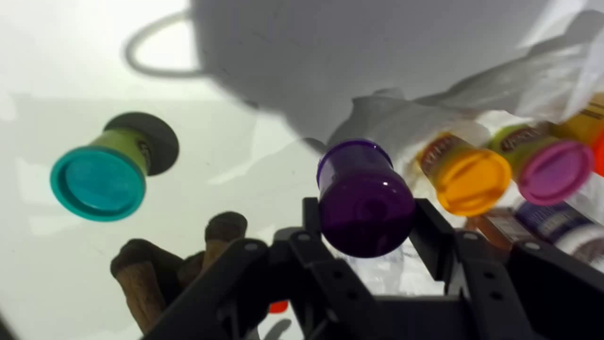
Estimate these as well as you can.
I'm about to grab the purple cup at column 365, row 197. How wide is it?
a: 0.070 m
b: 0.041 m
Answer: b
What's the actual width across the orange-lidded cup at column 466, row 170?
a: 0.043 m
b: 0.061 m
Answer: b
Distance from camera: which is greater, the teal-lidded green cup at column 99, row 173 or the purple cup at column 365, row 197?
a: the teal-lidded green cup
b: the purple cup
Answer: a
